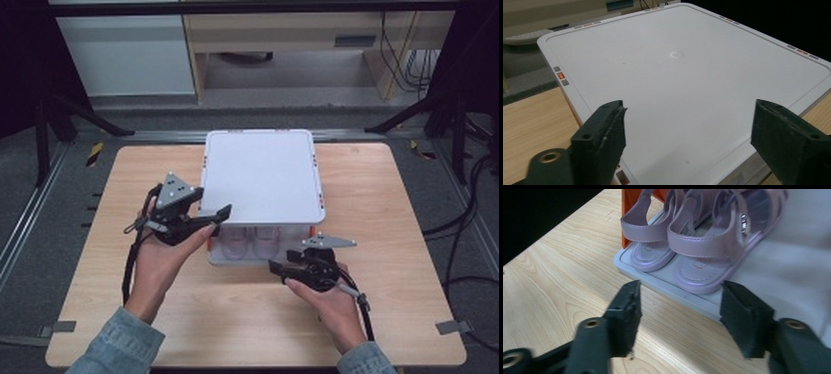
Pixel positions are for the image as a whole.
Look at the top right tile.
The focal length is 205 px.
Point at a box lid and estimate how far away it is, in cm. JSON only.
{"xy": [679, 83], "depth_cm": 18.7}
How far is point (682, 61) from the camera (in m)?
0.21
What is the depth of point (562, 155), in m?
0.07
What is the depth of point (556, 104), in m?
0.41
